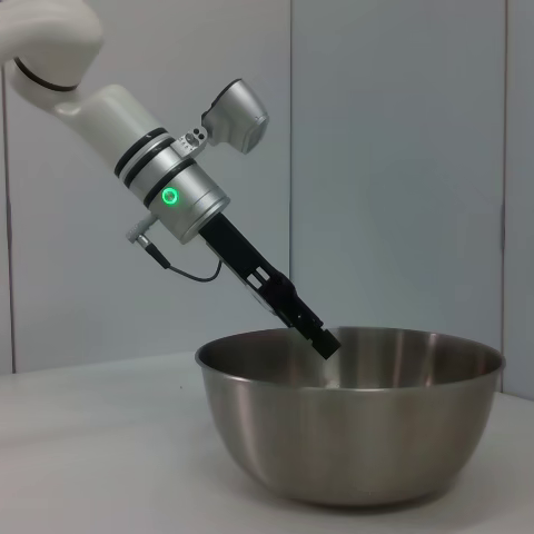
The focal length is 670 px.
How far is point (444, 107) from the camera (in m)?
0.769
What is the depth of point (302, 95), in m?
0.990
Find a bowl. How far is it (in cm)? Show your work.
Position in the image: (374, 425)
Endpoints: (213, 416), (487, 416)
Size in pixels = 487 - 213 = 274 px
Actual size ≈ 18.7 cm
Depth = focal length * actual size / size in pixels = 670 * 18.7 / 274 = 45.7 cm
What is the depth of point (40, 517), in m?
0.455
